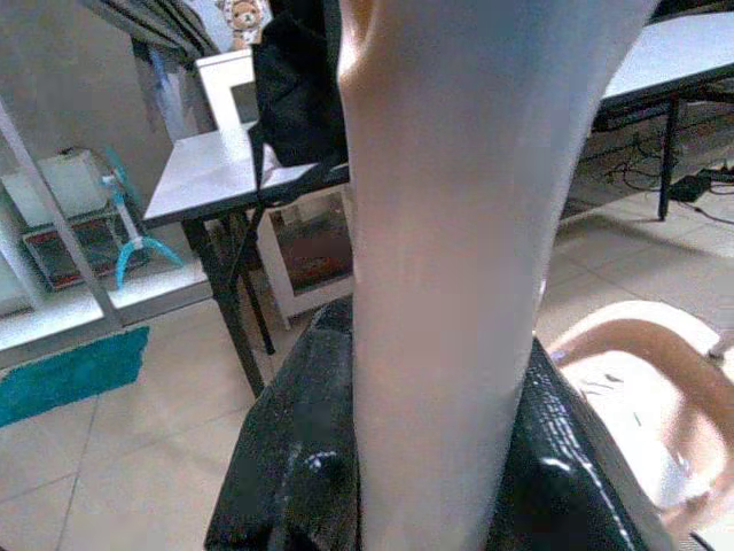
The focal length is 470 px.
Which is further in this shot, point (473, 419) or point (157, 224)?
point (157, 224)

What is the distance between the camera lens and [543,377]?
63mm

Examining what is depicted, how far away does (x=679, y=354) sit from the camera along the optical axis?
0.547 meters

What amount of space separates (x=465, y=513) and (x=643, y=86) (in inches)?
35.05

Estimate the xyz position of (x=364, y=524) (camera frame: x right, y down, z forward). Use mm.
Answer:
(-1, 35, 66)

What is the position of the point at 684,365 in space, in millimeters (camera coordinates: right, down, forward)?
(369, 106, 546)

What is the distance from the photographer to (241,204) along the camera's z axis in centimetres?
66.6

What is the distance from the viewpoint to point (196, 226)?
691 millimetres

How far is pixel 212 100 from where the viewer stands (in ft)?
3.793

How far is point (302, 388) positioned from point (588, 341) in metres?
0.639

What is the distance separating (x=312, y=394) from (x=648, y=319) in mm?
617

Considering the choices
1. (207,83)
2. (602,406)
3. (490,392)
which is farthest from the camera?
(207,83)

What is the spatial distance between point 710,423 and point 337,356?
62.3 cm

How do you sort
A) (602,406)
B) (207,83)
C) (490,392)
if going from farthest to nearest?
(207,83) > (602,406) > (490,392)

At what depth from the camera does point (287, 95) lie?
0.666 metres

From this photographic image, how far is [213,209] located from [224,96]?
62.5 centimetres

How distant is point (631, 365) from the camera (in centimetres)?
59.0

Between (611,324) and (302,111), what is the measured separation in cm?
50.8

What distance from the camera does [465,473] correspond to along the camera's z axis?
0.058 meters

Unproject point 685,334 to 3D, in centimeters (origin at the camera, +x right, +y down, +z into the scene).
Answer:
(36.7, 6.9, 54.1)

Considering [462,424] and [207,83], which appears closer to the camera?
[462,424]

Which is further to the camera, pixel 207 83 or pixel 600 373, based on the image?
pixel 207 83

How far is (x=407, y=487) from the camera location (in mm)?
60
